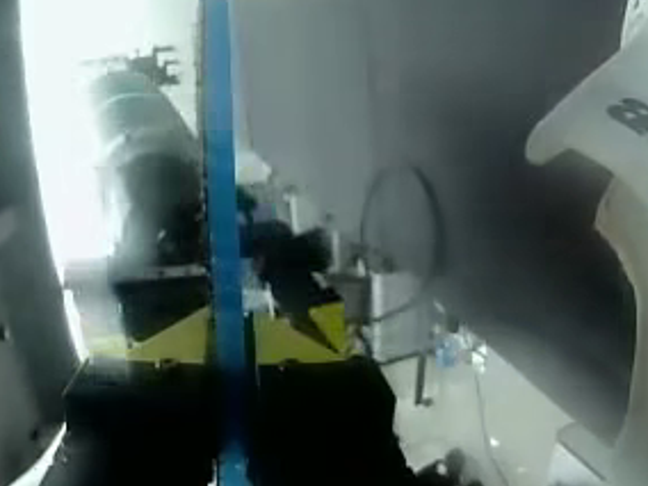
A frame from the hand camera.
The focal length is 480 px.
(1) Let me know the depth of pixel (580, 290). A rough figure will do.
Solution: 0.3 m
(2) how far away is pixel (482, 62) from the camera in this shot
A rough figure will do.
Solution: 0.4 m
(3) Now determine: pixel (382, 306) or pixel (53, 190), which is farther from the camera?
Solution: Pixel (53, 190)
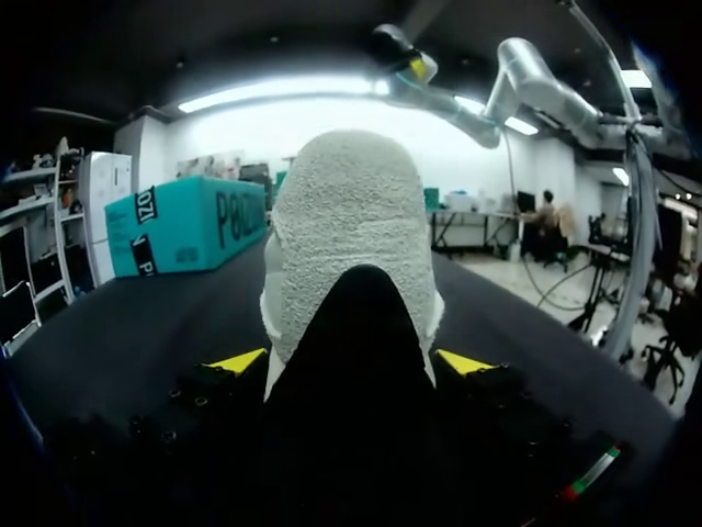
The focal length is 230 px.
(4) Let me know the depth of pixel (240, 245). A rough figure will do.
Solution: 0.5 m
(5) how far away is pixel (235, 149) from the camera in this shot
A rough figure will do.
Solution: 2.7 m
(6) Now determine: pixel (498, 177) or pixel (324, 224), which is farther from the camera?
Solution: Pixel (498, 177)
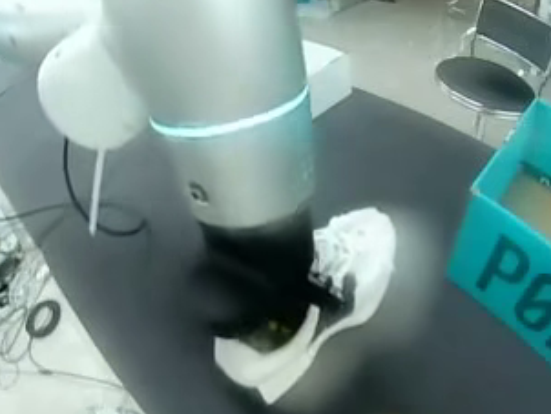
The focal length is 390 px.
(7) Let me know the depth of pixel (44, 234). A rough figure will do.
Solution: 0.7 m
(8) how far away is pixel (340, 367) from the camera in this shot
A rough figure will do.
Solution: 0.4 m
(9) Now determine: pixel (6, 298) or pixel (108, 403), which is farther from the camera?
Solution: Pixel (6, 298)
